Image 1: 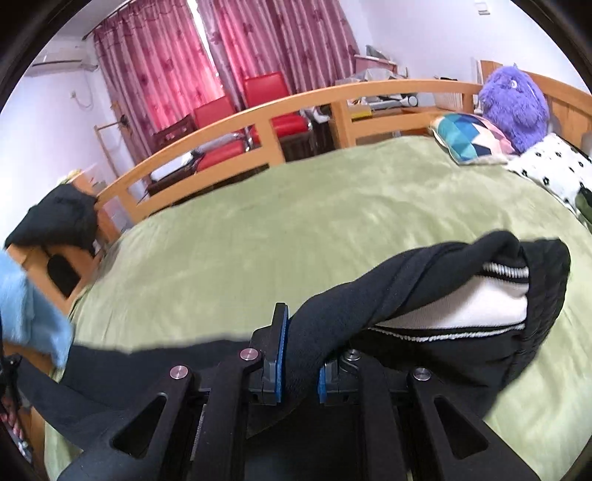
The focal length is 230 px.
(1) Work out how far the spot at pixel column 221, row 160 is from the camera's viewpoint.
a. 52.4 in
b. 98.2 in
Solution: a. 52.4 in
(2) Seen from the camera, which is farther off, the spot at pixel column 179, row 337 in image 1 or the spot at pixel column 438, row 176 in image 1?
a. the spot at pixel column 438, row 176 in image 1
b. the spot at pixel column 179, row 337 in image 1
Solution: a. the spot at pixel column 438, row 176 in image 1
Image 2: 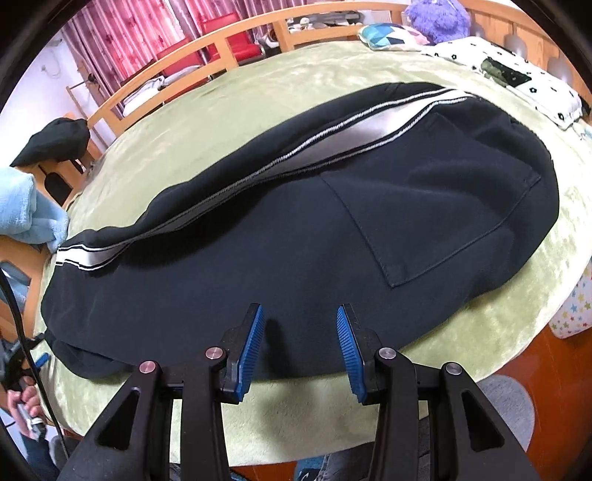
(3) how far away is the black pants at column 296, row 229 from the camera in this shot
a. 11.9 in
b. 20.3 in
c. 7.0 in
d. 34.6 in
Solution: c. 7.0 in
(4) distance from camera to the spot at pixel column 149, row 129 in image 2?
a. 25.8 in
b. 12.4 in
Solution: a. 25.8 in
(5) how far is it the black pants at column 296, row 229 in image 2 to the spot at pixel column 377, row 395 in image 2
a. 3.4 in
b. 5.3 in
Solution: b. 5.3 in
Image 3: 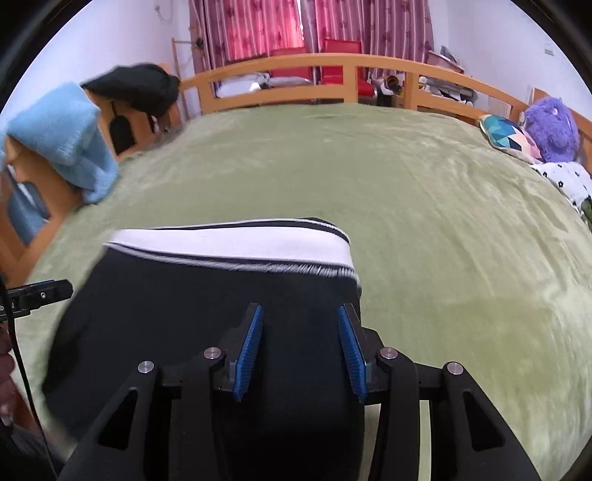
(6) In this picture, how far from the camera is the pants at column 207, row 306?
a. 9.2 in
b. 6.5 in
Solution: b. 6.5 in
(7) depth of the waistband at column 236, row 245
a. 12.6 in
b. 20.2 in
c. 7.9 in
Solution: c. 7.9 in
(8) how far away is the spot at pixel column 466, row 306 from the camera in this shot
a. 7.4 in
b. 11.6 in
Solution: a. 7.4 in
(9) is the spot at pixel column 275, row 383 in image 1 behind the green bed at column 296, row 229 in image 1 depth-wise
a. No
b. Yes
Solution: a. No
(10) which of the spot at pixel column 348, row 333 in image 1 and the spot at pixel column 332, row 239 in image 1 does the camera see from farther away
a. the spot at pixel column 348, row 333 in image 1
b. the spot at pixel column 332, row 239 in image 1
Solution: b. the spot at pixel column 332, row 239 in image 1
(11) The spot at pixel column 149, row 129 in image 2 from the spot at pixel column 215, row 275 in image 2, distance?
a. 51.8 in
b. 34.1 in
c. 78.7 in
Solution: b. 34.1 in
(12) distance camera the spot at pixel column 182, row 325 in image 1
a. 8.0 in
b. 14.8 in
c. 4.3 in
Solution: b. 14.8 in
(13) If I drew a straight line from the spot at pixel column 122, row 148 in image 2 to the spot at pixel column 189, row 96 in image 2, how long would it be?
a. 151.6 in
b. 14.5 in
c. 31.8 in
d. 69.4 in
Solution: b. 14.5 in
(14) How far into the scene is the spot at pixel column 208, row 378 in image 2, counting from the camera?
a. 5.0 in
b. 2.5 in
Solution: b. 2.5 in
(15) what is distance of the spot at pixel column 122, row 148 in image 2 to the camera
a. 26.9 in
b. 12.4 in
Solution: a. 26.9 in
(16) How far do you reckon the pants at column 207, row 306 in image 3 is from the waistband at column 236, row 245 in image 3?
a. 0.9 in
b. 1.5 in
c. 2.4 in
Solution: c. 2.4 in
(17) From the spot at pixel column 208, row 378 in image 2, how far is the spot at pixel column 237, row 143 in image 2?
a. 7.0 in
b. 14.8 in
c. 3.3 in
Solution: b. 14.8 in
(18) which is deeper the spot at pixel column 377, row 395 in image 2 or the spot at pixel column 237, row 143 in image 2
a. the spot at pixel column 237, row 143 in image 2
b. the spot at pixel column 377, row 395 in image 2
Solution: a. the spot at pixel column 237, row 143 in image 2
